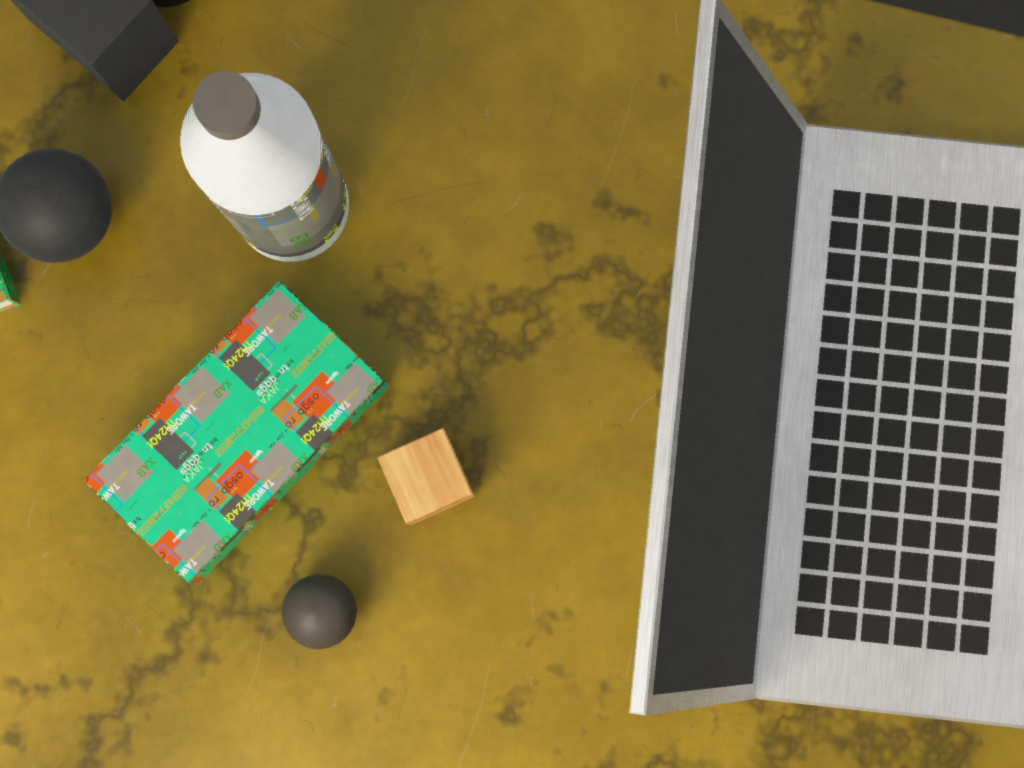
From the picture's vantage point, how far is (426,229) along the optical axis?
95.7 cm

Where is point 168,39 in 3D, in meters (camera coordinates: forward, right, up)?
(0.956, -0.207, 0.207)

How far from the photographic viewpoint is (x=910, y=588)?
91.7cm

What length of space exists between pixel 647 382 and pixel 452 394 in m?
0.116

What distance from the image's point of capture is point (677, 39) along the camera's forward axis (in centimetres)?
96.9

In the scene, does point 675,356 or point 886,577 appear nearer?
point 675,356

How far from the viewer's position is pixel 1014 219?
94.1 centimetres

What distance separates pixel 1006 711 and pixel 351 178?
495 millimetres

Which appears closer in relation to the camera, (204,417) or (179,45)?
(204,417)

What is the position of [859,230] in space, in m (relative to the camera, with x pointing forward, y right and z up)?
(0.942, 0.206, 0.091)

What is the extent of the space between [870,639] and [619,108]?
0.348 m

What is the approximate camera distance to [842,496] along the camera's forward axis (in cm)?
92.3

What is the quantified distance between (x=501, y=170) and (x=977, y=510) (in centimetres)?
34.5

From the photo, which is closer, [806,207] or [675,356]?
[675,356]

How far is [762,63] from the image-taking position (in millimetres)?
846

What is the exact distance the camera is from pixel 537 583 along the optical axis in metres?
0.932

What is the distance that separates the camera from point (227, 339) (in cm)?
91.3
